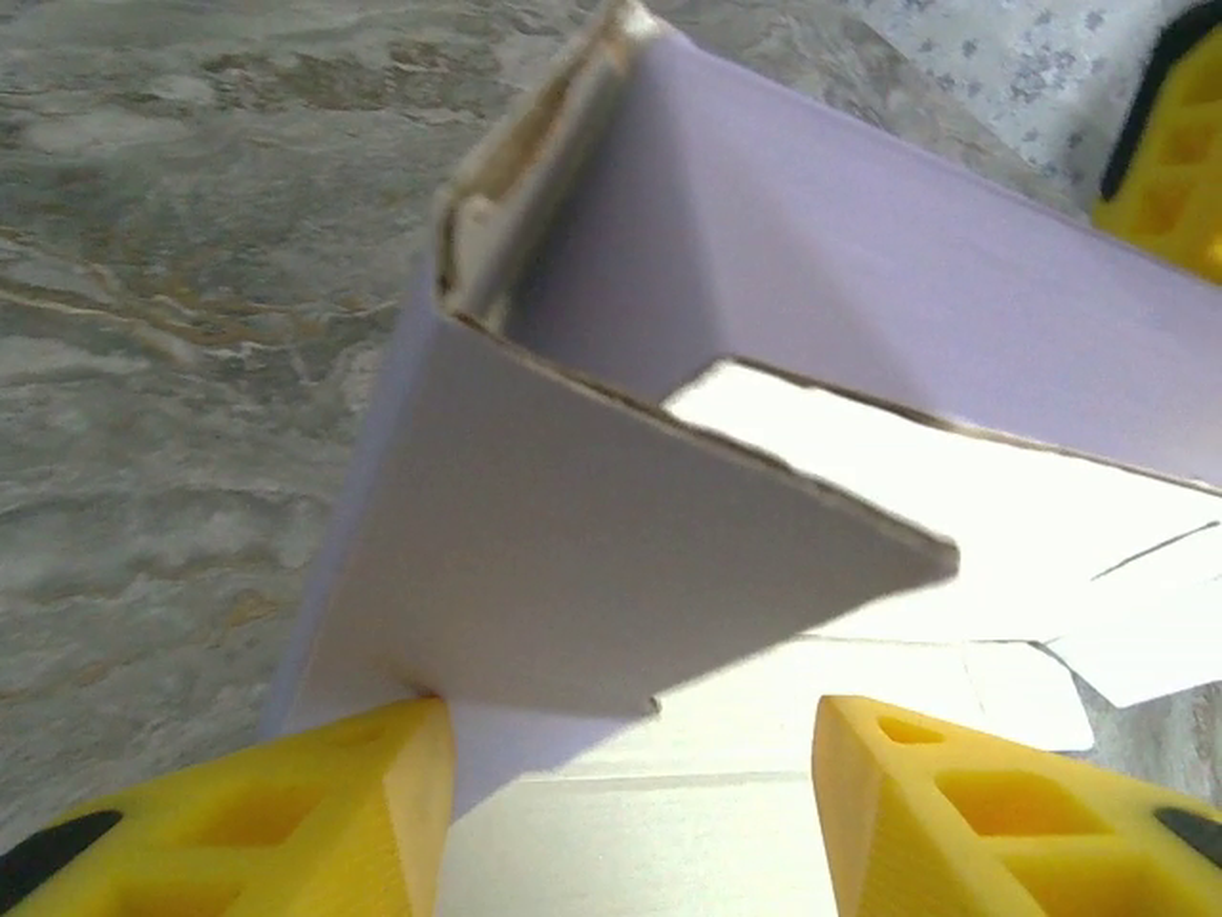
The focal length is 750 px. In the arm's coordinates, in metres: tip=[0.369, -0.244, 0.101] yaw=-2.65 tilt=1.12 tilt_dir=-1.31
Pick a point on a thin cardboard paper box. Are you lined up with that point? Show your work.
Thin cardboard paper box: pixel (787, 220)
Going straight down, the gripper lands at: (630, 741)
Gap right in the image: about -0.013 m, after correcting for the viewing angle (in raw pixels, the point is right of the landing spot)
Gap up in the image: about 0.024 m
Image right, in the arm's axes = (cos(yaw), sin(yaw)) = (cos(-2.65), sin(-2.65)) = (-0.882, -0.472)
Image up, in the arm's axes = (-sin(yaw), cos(yaw)) = (0.472, -0.882)
Move = gap right * image right + gap up * image up = -0.013 * (-0.882, -0.472) + 0.024 * (0.472, -0.882) = (0.023, -0.015) m
New position = tip + move = (0.369, -0.244) + (0.023, -0.015) = (0.392, -0.259) m
Length of the move = sqrt(0.023^2 + (-0.015)^2) = 0.027 m
Lined up (within 0.02 m)? 0.027 >= 0.02, so no
